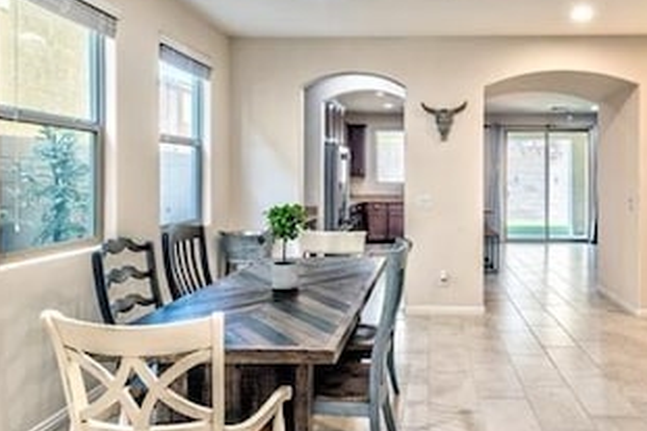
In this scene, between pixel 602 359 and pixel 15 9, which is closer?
pixel 15 9

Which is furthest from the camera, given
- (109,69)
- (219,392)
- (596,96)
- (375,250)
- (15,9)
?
(596,96)

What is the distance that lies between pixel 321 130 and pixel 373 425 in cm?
496

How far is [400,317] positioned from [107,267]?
2.85 meters

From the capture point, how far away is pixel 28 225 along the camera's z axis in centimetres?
329

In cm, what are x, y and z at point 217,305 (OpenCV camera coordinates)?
(-45, 39, 280)

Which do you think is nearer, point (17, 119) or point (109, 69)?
point (17, 119)

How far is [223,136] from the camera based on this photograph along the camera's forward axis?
5.95 meters

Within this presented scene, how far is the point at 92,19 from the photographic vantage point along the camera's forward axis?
3622 mm

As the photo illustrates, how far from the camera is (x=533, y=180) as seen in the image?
1188 centimetres

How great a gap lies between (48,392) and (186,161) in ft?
8.23

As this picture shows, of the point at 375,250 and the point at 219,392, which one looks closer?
the point at 219,392

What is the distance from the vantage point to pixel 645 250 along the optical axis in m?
5.35

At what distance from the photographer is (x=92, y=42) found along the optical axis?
3.83m

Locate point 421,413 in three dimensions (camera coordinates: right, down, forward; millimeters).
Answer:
(575, 1113, 3415)

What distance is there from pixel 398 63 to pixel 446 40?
52 centimetres

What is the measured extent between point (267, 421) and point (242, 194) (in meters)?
4.20

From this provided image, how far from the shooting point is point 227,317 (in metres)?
2.55

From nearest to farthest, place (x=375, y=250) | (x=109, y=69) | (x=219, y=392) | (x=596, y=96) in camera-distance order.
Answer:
(x=219, y=392) → (x=109, y=69) → (x=375, y=250) → (x=596, y=96)

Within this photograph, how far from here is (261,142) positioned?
612cm

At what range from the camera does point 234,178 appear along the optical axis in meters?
6.18

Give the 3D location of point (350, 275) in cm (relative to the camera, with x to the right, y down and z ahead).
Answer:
(17, 33, 341)

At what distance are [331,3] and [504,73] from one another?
1939mm
